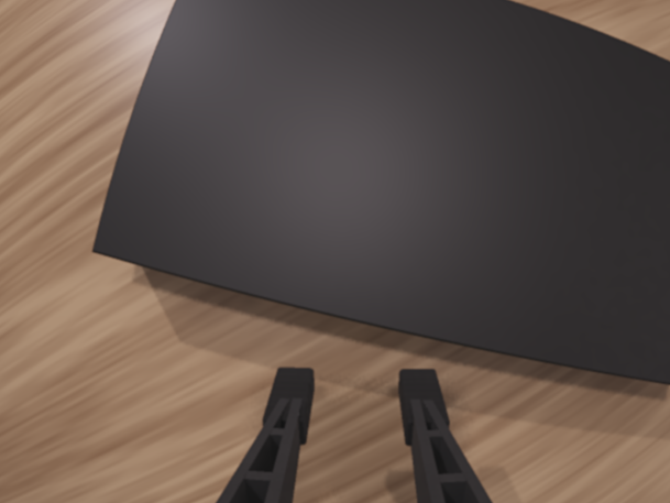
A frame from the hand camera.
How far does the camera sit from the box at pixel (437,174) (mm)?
approx. 140mm
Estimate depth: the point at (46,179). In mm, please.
approx. 183mm
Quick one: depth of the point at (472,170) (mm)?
approx. 139mm
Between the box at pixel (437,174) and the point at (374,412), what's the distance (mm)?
approx. 89mm
